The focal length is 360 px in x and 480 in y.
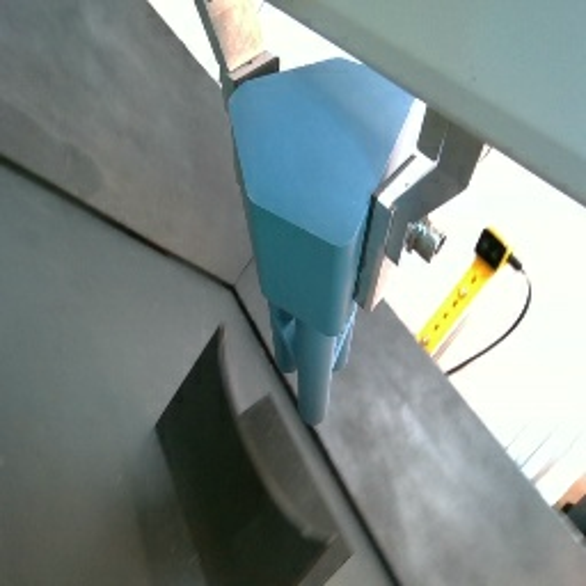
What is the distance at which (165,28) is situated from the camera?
0.441 metres

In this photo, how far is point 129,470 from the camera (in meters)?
0.213

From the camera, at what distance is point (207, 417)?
228 mm

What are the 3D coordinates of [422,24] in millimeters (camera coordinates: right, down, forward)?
(27, -40, 70)

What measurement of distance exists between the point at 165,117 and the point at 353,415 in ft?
1.182

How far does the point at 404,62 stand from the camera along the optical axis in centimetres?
7.4

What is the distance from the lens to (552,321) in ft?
1.723

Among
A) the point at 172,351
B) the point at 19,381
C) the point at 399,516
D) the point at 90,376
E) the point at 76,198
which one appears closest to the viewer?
the point at 19,381

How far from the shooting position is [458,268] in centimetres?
60.7

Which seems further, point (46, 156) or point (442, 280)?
point (442, 280)

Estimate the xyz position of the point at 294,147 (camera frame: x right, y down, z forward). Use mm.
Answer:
(3, -38, 122)

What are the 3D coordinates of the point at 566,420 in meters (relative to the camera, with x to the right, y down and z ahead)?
(0.368, 0.123, 0.466)

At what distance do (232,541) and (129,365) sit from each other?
13.0cm

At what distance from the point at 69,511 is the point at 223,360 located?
10.0cm

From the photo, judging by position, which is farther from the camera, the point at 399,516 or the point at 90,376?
the point at 399,516

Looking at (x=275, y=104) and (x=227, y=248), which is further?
(x=227, y=248)

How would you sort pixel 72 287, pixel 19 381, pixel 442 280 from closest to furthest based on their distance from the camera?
pixel 19 381 < pixel 72 287 < pixel 442 280

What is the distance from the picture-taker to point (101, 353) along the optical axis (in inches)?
10.09

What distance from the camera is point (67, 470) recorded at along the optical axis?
7.24 inches

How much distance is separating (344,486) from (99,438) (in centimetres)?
27.5

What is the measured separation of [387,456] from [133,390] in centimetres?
29.6

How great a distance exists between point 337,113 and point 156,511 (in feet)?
0.626

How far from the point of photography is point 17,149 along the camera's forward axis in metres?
0.311
